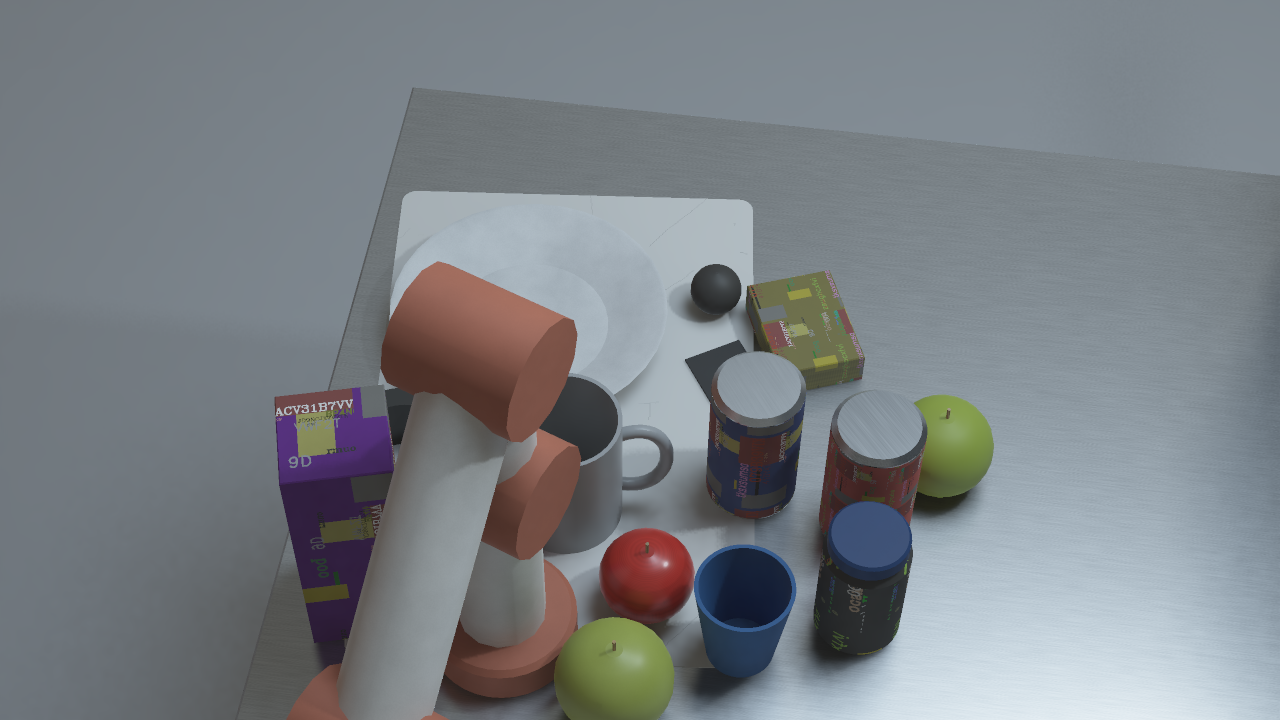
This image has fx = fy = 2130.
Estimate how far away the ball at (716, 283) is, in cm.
166.1
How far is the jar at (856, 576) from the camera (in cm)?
141.2
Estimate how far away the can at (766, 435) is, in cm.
149.8
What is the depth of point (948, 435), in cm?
152.1
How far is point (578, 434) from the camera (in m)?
1.553
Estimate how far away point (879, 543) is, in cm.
141.1
